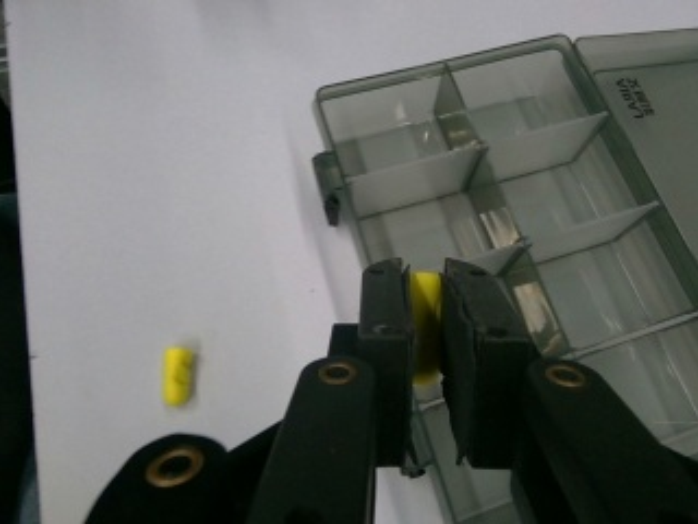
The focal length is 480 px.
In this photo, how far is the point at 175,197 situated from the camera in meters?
0.25

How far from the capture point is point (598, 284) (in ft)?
0.74

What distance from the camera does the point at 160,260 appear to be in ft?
0.78

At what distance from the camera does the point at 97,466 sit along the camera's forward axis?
0.680 ft

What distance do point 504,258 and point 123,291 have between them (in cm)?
17.9

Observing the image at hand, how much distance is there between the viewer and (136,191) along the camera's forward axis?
0.25 metres

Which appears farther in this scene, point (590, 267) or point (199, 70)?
point (199, 70)

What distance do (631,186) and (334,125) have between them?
0.14 metres

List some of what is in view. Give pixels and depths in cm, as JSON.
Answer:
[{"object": "open organizer box", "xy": [611, 197], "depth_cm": 23.7}]

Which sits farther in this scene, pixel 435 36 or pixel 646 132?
pixel 435 36

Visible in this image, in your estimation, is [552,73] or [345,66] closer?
[552,73]

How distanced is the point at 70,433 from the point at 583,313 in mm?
239

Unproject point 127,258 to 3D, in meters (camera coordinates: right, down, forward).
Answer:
(-0.108, -0.002, 0.238)

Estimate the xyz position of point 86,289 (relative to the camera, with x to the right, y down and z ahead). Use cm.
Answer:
(-12.6, 1.3, 23.4)

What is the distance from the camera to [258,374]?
0.716 feet

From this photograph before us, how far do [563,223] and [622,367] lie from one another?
2.95 inches

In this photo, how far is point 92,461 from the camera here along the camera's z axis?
8.19 inches

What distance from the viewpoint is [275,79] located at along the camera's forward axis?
0.895ft
